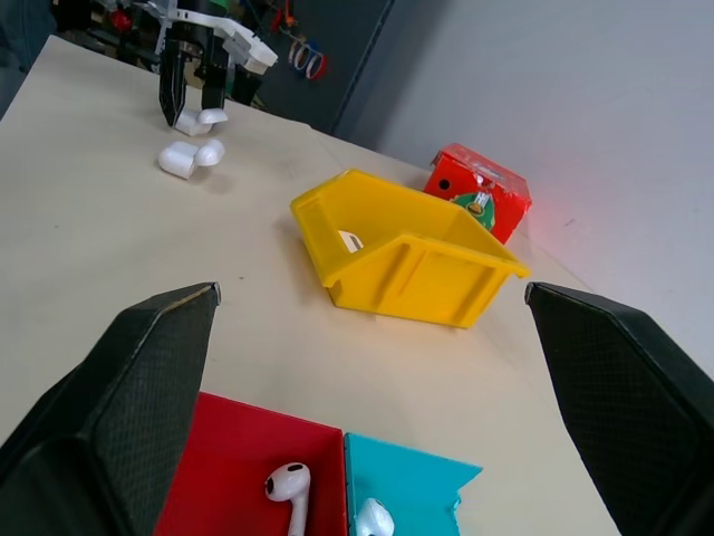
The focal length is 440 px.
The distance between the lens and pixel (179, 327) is 7.9 centimetres.
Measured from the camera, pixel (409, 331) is 37.5 centimetres away.
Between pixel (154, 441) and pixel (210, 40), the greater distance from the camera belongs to pixel (210, 40).
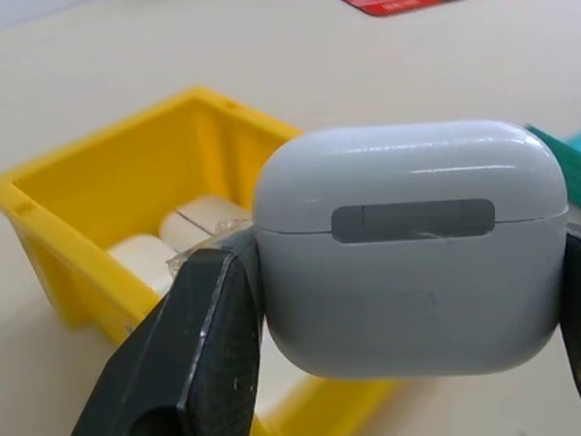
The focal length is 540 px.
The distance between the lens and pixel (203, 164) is 30.5 centimetres.
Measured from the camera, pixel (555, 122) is 39.7 centimetres away.
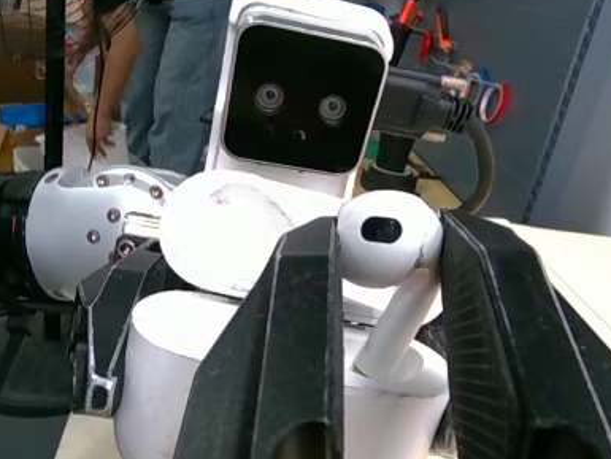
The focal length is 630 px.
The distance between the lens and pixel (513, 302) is 6.9 centimetres.
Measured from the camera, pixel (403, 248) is 9.2 centimetres away.
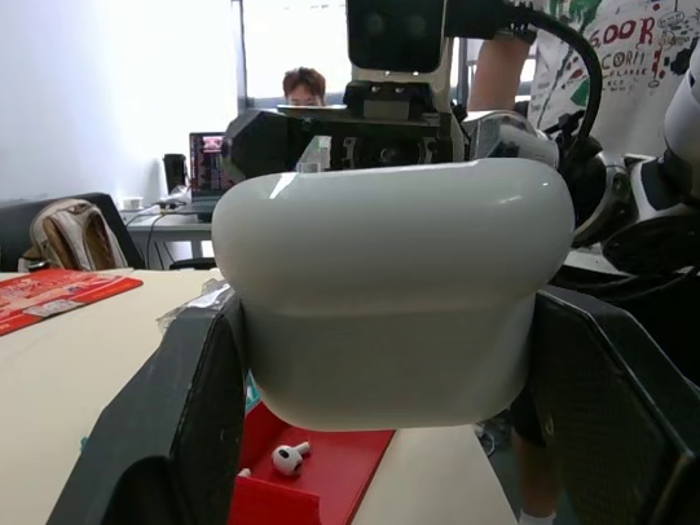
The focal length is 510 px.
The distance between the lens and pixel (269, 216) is 7.9 centimetres.
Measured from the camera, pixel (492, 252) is 7.8 centimetres away.
